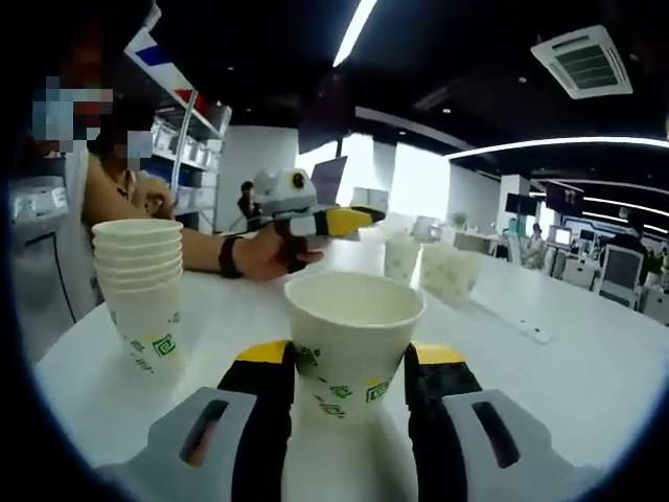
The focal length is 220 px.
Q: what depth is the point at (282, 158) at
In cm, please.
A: The point at (282, 158) is at a depth of 442.5 cm.
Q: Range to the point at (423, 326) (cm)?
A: The point at (423, 326) has a depth from the camera of 25.9 cm.
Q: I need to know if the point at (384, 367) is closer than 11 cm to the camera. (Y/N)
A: Y
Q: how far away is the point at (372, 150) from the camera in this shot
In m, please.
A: The point at (372, 150) appears at a camera distance of 4.794 m.
